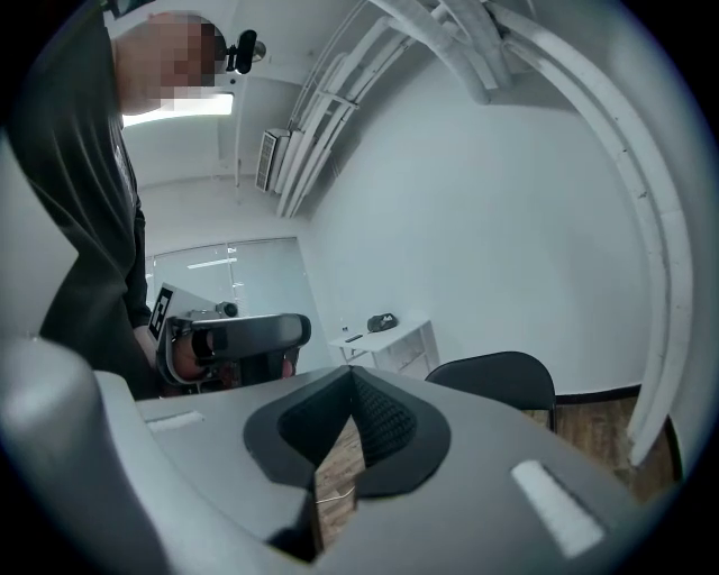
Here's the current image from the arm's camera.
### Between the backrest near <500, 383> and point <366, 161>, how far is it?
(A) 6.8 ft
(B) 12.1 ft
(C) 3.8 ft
A

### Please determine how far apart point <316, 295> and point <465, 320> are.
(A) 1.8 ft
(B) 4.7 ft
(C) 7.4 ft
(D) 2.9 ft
C

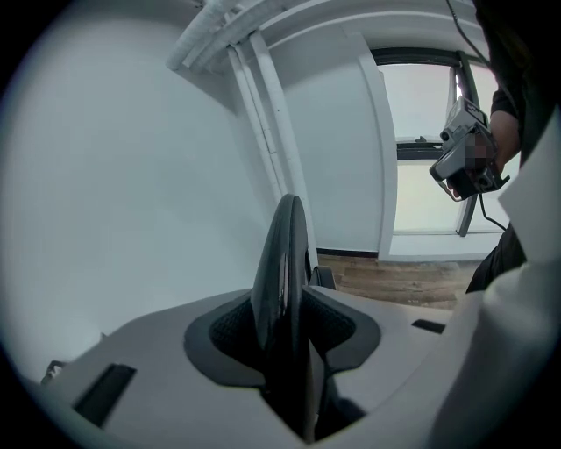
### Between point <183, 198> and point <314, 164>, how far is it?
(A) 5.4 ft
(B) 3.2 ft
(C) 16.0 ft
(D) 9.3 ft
B

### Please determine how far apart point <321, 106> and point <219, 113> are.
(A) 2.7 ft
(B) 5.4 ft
A

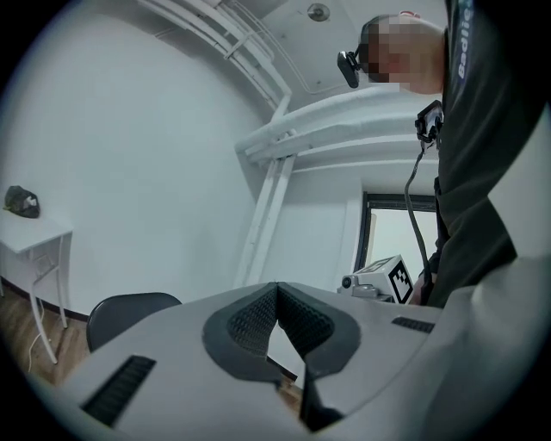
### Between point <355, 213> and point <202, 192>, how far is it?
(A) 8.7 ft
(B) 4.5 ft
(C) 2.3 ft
B

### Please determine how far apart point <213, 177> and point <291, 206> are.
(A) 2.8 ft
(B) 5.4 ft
A

